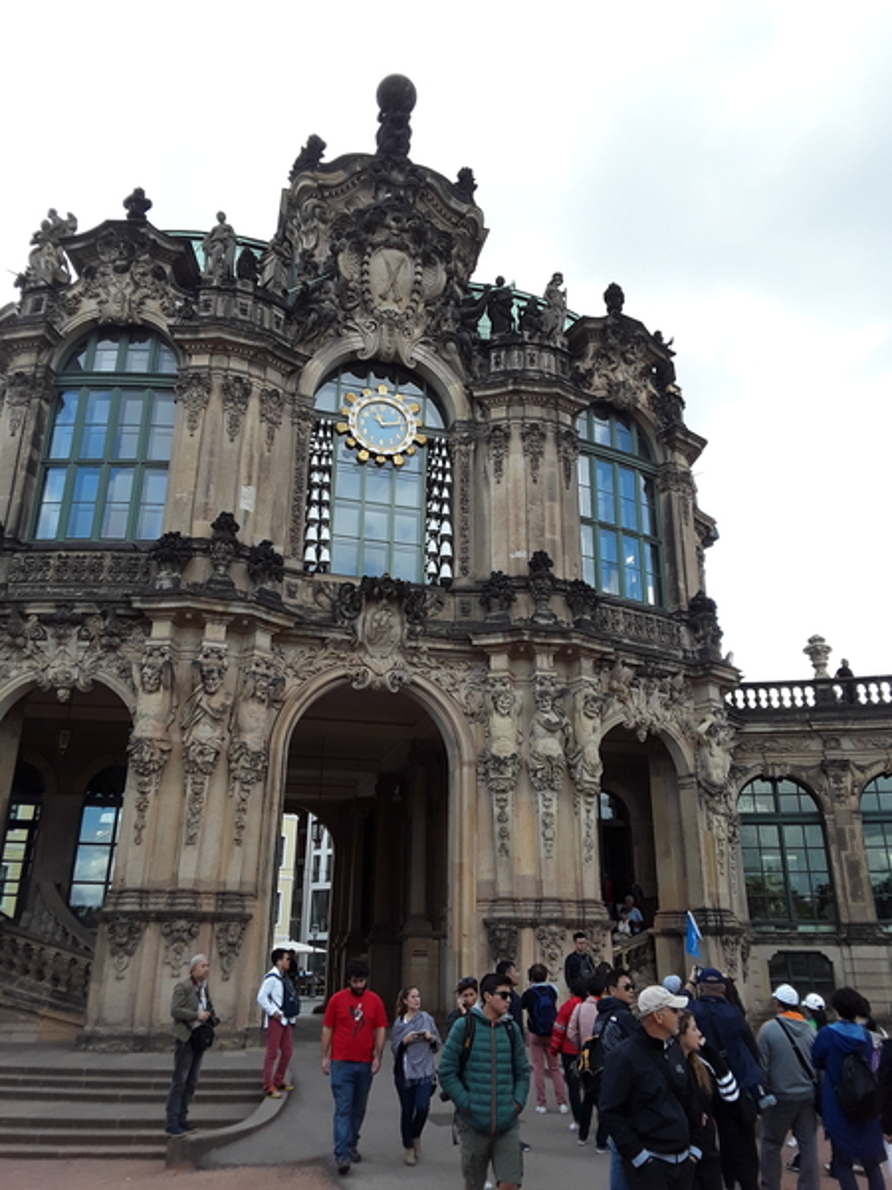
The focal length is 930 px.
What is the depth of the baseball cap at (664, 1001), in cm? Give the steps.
Endpoints: (636, 1007), (687, 997)
Physical size ≈ 30.4 cm
Size in the image = √((687 - 636)² + (1007 - 997)²) = 52 px
Distance = focal length · physical size / size in the image = 930 · 30.4 / 52 = 543.7 cm
